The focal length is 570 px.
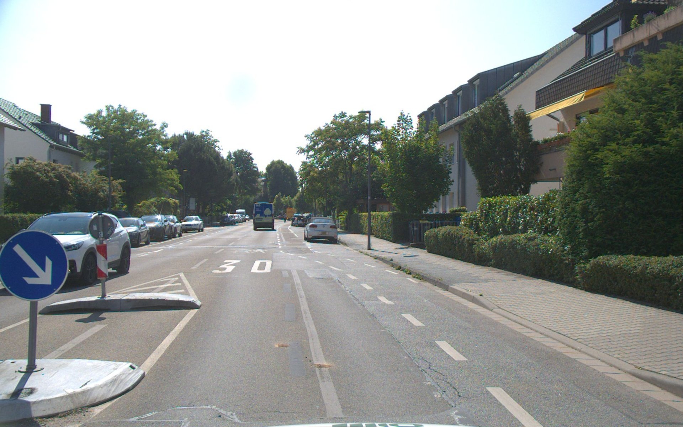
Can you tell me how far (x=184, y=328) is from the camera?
815 centimetres

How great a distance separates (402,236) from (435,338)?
2260 centimetres

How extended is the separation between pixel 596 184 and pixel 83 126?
46845 mm

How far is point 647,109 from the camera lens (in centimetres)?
1097

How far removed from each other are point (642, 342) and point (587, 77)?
50.3ft

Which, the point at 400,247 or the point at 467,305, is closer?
the point at 467,305

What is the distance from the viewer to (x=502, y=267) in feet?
52.2

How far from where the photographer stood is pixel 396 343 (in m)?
7.23

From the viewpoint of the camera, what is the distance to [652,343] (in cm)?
717

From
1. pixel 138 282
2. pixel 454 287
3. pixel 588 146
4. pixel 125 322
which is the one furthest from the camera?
pixel 138 282

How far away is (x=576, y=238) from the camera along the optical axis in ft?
38.6

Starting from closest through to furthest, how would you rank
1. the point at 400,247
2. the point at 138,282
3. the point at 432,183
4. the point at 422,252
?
the point at 138,282
the point at 422,252
the point at 400,247
the point at 432,183

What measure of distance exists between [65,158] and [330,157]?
23106mm

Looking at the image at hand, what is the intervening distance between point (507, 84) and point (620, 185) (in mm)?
23249

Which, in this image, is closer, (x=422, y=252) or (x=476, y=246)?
(x=476, y=246)

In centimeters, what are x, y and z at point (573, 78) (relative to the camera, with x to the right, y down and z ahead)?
(841, -464, 2131)

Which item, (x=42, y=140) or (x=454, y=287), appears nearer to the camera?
(x=454, y=287)

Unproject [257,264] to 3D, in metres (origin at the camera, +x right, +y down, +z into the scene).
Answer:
(-2.90, 1.69, 18.56)

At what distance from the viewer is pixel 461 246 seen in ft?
61.0

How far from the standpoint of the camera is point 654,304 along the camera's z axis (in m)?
9.36

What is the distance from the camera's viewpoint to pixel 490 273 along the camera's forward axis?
49.5 ft

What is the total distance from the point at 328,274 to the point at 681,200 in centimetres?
870

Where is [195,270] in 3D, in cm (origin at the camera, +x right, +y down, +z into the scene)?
(-446, 169, 1687)
